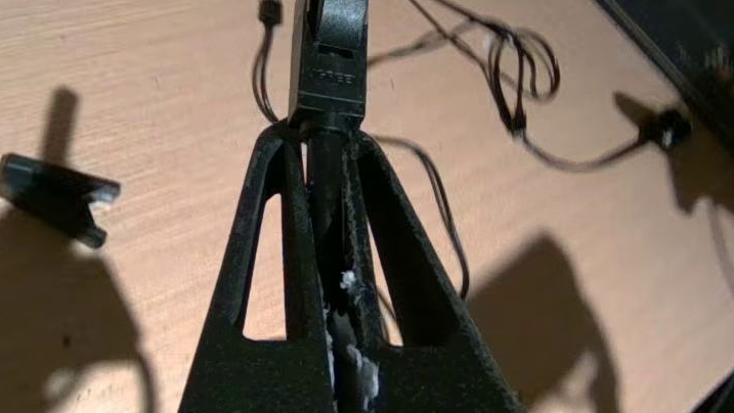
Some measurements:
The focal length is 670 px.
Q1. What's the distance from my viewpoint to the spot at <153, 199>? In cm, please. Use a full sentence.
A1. The range from the camera to the spot at <153, 199> is 38.0 cm.

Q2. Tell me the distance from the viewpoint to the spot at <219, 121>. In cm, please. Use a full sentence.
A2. The camera is separated from the spot at <219, 121> by 42.4 cm.

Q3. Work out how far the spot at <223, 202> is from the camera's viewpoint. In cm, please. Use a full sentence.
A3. The spot at <223, 202> lies at roughly 40.1 cm from the camera.

